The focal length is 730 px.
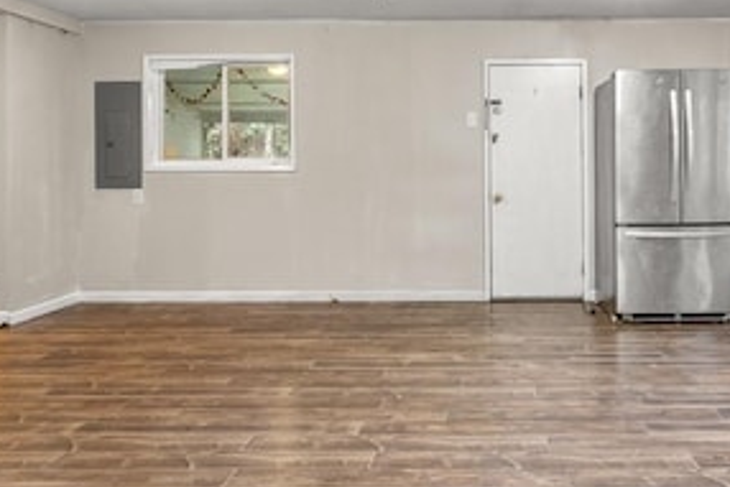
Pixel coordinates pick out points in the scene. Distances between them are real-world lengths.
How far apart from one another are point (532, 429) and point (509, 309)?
2563 millimetres

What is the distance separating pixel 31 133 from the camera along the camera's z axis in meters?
5.78

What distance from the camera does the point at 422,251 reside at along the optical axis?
19.6 feet

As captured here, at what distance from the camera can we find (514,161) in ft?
19.0

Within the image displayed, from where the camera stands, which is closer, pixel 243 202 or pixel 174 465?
pixel 174 465

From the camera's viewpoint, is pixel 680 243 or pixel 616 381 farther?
pixel 680 243

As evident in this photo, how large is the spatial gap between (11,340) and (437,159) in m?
3.16

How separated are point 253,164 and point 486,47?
2116mm

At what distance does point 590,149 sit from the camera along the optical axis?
5708mm

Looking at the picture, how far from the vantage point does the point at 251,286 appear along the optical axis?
20.4ft

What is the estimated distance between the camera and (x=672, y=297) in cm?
490

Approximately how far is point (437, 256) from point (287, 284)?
4.06 feet

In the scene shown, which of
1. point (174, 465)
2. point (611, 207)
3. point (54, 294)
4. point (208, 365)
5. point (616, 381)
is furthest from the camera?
point (54, 294)

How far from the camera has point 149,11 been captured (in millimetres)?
5729

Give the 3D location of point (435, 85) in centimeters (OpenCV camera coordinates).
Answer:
(59, -129, 582)

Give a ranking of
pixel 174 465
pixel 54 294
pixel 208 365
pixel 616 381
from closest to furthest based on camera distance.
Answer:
1. pixel 174 465
2. pixel 616 381
3. pixel 208 365
4. pixel 54 294

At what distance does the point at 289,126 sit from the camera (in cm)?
605

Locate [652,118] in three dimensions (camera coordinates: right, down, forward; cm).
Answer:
(202, -87, 484)

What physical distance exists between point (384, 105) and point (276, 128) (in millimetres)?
910

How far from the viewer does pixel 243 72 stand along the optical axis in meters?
6.12

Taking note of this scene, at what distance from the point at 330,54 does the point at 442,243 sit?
178 centimetres

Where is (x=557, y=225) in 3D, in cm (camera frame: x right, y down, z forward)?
(158, -15, 580)

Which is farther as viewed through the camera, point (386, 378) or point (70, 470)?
point (386, 378)
